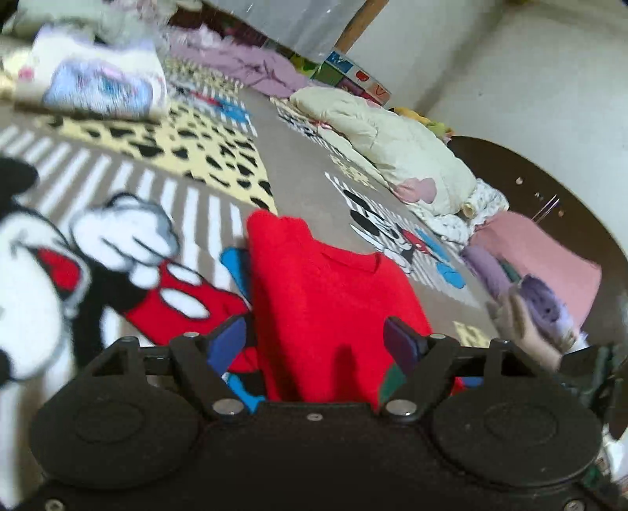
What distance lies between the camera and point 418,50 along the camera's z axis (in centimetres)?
153.5

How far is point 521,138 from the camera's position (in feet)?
3.983

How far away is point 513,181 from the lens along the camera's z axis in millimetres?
1162

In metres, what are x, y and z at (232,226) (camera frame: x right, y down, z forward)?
(-0.077, -0.025, 0.261)

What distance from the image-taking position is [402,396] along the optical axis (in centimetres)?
6.5

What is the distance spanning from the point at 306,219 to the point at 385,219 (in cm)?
30.0

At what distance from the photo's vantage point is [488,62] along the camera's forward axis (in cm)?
142.9

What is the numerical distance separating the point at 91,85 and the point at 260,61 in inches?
42.09

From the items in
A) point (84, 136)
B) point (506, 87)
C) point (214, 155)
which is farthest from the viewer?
point (506, 87)

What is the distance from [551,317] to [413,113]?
158.0 centimetres

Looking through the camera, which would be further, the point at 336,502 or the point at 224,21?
the point at 224,21

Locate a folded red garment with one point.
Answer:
[326,299]

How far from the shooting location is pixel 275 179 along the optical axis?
41.7 cm

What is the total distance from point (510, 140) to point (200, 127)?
62.54 inches

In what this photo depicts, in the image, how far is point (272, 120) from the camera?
76.1 cm

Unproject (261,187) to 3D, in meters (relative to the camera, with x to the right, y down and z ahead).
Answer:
(-0.070, -0.084, 0.363)

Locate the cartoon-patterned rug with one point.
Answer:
(298,165)

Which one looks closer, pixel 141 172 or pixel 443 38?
pixel 141 172

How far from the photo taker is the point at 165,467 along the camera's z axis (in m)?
0.039

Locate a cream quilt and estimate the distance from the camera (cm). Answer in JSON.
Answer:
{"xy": [393, 146], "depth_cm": 93.7}
